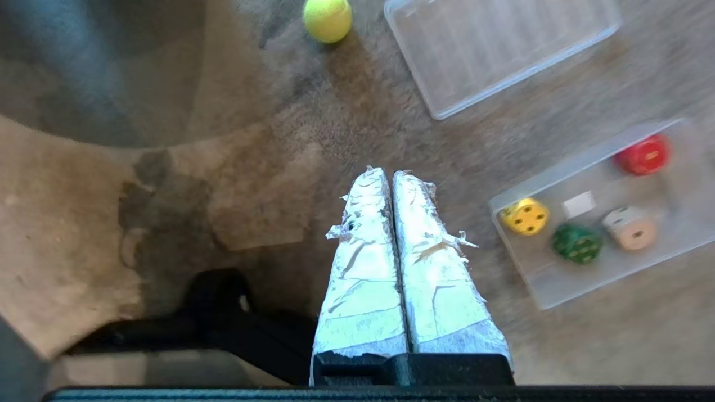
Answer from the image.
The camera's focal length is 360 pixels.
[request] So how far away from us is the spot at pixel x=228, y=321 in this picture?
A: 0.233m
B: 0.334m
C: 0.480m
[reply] C: 0.480m
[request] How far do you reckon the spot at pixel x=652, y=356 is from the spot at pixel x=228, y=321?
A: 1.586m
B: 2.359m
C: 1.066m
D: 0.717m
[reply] D: 0.717m
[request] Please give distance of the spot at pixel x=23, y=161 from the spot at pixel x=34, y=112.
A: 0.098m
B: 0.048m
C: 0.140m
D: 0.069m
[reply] A: 0.098m
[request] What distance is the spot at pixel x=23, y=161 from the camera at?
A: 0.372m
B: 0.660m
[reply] B: 0.660m
